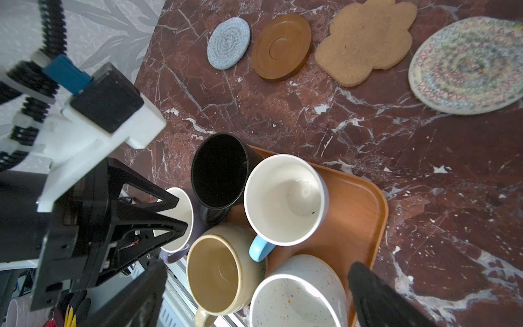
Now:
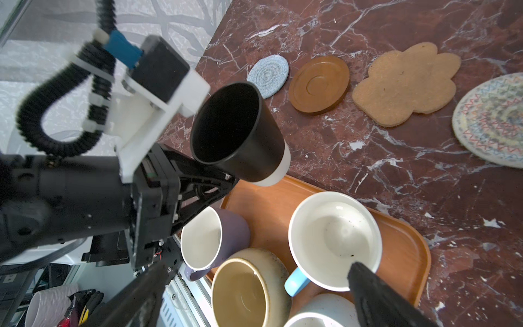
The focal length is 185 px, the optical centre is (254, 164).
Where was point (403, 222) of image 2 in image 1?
[365, 179]
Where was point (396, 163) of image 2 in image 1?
[358, 123]
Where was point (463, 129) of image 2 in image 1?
[418, 81]
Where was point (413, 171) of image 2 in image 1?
[373, 129]
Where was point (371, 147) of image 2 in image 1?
[335, 109]
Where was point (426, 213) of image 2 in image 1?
[385, 168]
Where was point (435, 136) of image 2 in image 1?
[393, 91]
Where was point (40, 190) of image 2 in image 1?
moved
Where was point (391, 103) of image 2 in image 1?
[353, 62]
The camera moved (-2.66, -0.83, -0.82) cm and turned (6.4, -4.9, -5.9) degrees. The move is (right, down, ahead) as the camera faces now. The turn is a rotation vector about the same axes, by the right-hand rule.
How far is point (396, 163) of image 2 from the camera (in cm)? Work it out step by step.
In image 1: (358, 123)
Lens distortion: small
Corrected for the turn = (358, 123) rotated by (-6.4, 4.9, 5.9) degrees = (381, 155)
Parallax in x = 381 - 396 = -15 px
Pixels from centre = 381 - 254 = 127 px
Depth = (focal length * move right - pixels from centre * move ahead) / parallax = (185 * (-2.66) - 127 * (-0.82)) / (-15) = (-492.1 - (-104.14)) / (-15) = -387.96 / (-15) = 25.9 cm
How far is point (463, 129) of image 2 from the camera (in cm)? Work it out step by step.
In image 1: (418, 81)
Lens distortion: small
Corrected for the turn = (418, 81) rotated by (-6.4, 4.9, 5.9) degrees = (448, 117)
Parallax in x = 448 - 463 = -15 px
Pixels from centre = 448 - 254 = 194 px
Depth = (focal length * move right - pixels from centre * move ahead) / parallax = (185 * (-2.66) - 194 * (-0.82)) / (-15) = (-492.1 - (-159.08)) / (-15) = -333.02 / (-15) = 22.2 cm
